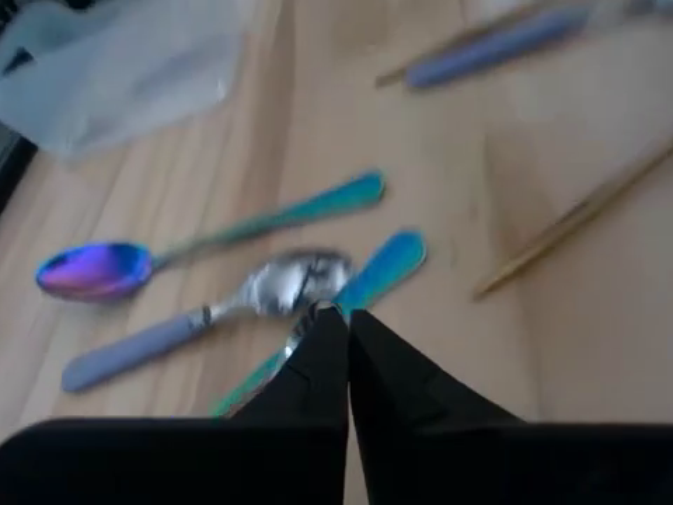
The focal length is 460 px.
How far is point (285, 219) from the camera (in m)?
0.24
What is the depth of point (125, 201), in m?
0.32
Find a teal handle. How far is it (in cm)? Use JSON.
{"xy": [400, 257], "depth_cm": 20.1}
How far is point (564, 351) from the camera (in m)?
0.16
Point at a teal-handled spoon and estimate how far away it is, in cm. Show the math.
Location: (94, 272)
Endpoints: (40, 287), (379, 200)
Size in pixels = √((379 − 40)² + (287 − 200)²) = 350 px
True size ≈ 19.4 cm
Distance from the camera = focal length × true size ÷ size in pixels = 460 × 19.4 ÷ 350 = 25.5 cm
